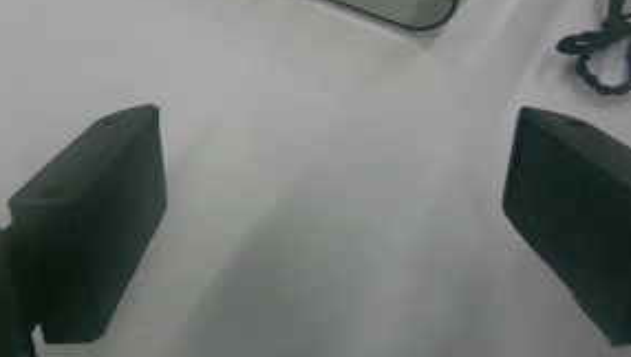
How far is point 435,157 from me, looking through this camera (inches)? around 5.1 inches
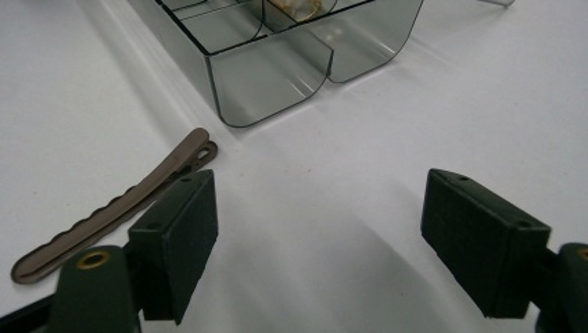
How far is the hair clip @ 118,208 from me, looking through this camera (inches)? around 4.5 inches
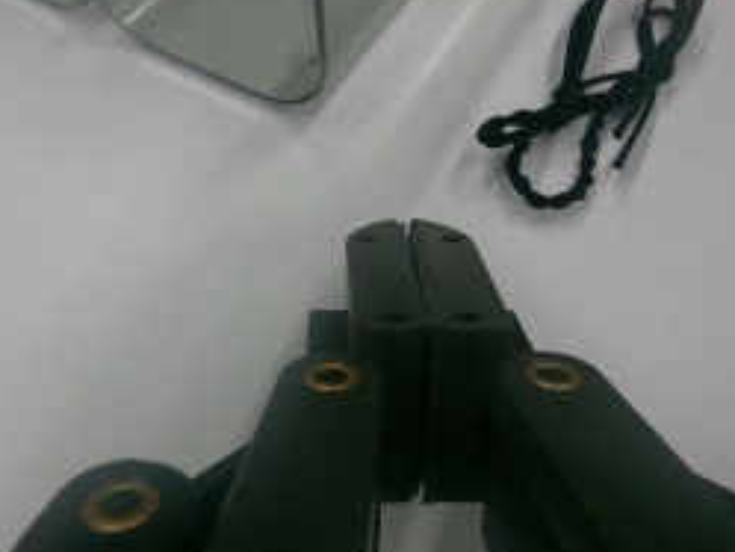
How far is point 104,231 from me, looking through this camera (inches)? around 4.8 inches
